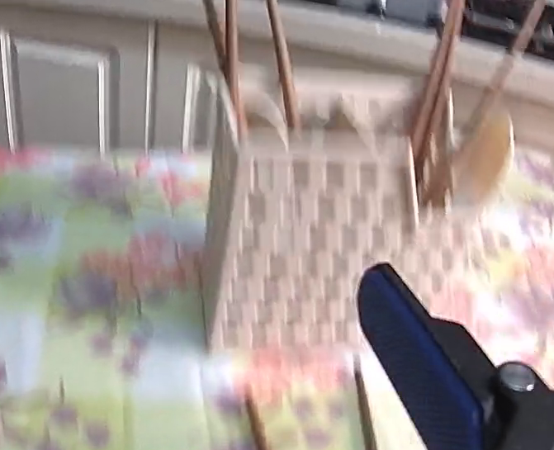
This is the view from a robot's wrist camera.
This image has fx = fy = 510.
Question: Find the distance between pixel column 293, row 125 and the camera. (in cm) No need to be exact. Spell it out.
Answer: Twenty-nine centimetres.

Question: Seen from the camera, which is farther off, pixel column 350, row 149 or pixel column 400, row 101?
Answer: Pixel column 400, row 101.

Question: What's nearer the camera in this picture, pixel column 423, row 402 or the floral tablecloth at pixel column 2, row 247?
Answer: Pixel column 423, row 402.

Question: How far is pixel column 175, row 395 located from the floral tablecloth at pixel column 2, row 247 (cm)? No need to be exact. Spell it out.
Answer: Eighteen centimetres.

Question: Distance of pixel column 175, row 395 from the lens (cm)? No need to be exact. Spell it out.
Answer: Twenty-eight centimetres.

